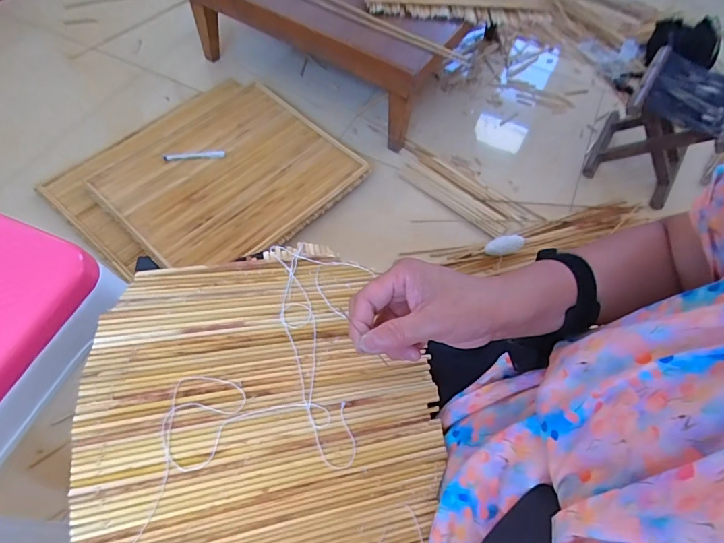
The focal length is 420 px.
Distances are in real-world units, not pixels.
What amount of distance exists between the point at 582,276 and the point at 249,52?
3.372ft

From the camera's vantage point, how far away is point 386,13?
0.886 meters

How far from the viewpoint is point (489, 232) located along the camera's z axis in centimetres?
92.3

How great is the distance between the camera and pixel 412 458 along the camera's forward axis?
35.9 centimetres

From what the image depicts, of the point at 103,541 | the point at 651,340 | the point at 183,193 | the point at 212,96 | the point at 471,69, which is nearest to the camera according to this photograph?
the point at 651,340

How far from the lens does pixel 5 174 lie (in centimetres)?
93.4

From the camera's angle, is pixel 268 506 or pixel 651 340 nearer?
pixel 651 340

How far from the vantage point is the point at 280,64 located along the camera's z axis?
108.1cm

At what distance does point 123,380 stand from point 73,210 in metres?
0.705

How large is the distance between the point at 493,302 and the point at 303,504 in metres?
0.210

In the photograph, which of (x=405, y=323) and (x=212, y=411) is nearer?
(x=405, y=323)

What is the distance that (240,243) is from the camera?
32.68 inches

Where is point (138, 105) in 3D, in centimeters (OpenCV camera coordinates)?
(-57.4, -42.7, 109.0)

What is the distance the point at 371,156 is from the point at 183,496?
0.832 m

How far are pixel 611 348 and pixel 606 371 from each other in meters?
0.015

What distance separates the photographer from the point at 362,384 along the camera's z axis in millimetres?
369

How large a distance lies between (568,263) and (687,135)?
862 millimetres

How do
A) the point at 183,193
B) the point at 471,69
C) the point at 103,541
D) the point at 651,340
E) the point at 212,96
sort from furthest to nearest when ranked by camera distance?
the point at 471,69
the point at 212,96
the point at 183,193
the point at 103,541
the point at 651,340

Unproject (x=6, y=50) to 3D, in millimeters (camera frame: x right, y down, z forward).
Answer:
(-935, -580, 1115)

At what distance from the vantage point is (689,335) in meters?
0.241

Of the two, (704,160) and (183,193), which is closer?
(183,193)

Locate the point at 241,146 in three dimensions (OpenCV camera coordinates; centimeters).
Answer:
(-27.1, -28.1, 95.5)

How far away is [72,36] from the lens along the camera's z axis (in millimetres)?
1143
